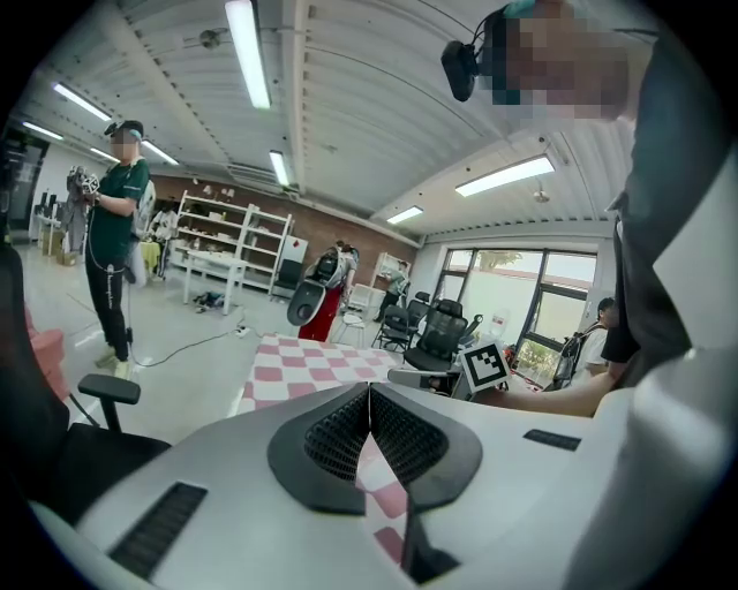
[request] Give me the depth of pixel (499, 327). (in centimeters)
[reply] About 230.1 cm.
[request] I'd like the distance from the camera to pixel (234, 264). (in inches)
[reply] About 80.5 in.
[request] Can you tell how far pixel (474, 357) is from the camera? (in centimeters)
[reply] About 22.7 cm.
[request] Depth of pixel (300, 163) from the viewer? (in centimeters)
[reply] About 257.3 cm.
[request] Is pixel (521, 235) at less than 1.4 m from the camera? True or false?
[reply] False.
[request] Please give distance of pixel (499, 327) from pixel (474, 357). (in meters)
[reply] About 2.837 m.
